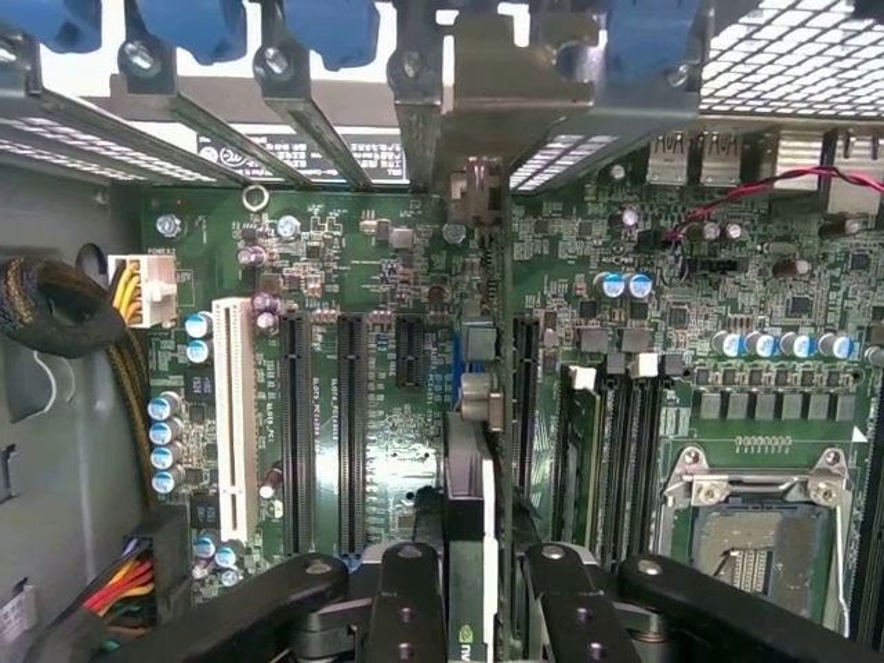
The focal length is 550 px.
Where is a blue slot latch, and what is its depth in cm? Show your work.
Location: (330, 29)
Opposite edges: (294, 35), (377, 35)
Apparent size = 377 - 294 = 83 px
Physical size: about 1.1 cm
Distance = focal length * physical size / apparent size = 550 * 1.1 / 83 = 7.3 cm
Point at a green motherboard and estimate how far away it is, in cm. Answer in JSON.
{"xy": [372, 247], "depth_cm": 19.2}
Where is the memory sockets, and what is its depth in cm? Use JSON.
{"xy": [616, 428], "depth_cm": 20.3}
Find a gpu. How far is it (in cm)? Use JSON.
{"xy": [467, 511], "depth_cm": 12.9}
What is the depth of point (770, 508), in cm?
20.8
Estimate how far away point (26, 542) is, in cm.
14.9
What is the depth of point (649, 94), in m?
0.083
